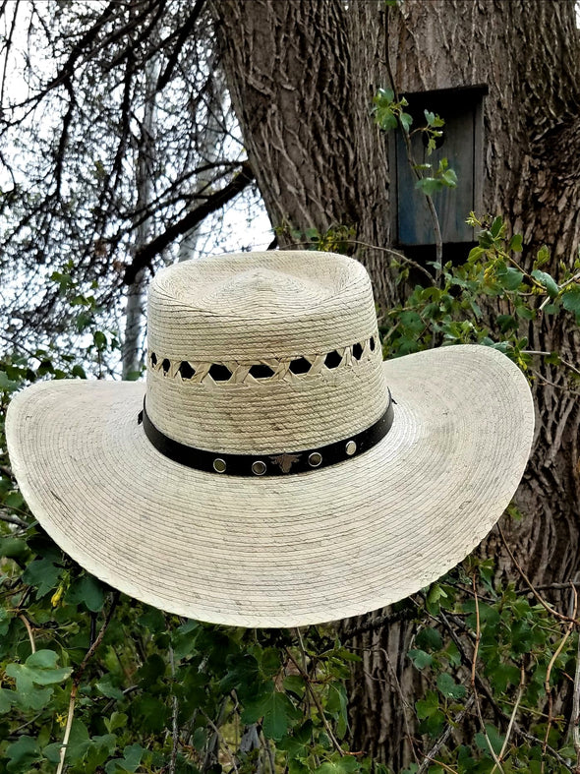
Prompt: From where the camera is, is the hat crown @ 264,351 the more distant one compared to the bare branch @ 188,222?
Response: no

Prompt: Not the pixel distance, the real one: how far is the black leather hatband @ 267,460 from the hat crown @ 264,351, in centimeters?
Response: 8.9

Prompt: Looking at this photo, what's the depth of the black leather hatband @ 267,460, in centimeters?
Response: 81.1

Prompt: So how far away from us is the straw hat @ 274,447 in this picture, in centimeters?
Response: 81.1

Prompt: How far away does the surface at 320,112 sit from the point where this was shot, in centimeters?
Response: 141.2

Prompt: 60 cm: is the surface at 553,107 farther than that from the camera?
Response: yes

